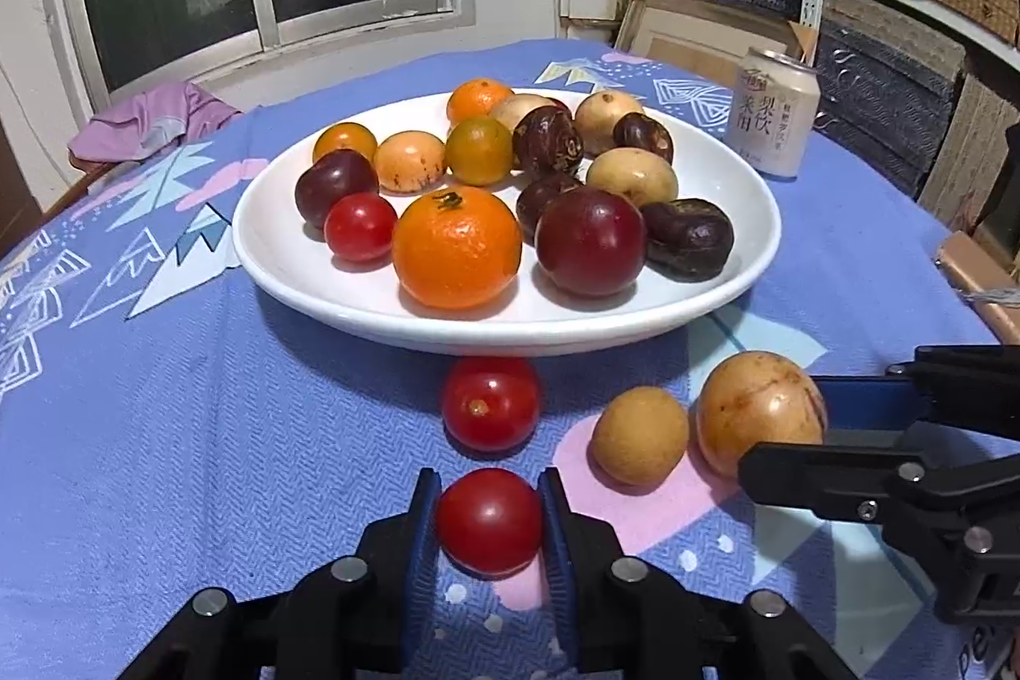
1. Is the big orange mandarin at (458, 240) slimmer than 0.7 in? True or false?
false
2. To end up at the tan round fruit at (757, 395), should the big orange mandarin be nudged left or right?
right
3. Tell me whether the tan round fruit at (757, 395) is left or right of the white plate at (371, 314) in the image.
right
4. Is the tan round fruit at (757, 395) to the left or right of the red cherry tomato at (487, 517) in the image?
right
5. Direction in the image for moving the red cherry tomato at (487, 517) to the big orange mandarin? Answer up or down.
up
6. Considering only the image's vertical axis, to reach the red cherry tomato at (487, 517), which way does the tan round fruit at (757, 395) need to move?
down
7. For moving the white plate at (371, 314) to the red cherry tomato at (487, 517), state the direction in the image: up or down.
down
